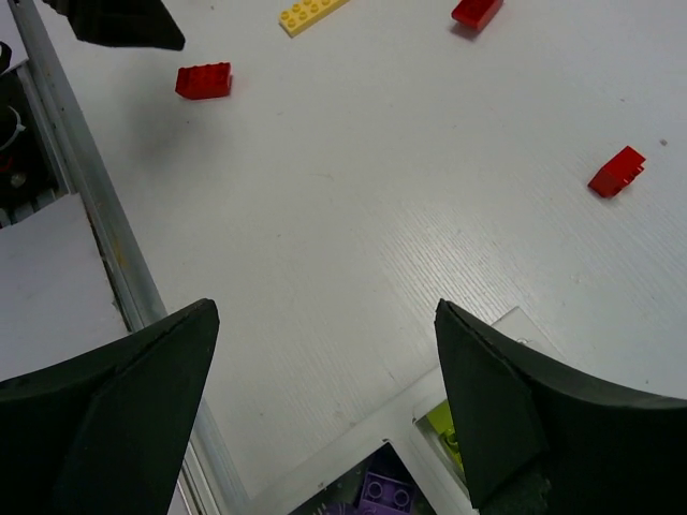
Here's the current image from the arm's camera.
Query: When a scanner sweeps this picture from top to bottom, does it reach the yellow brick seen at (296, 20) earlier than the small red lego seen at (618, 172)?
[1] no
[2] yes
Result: [2]
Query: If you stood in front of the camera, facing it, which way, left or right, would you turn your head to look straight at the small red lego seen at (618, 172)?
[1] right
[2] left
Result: [2]
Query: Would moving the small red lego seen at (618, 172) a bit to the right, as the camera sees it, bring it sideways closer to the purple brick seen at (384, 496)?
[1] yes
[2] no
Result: [2]
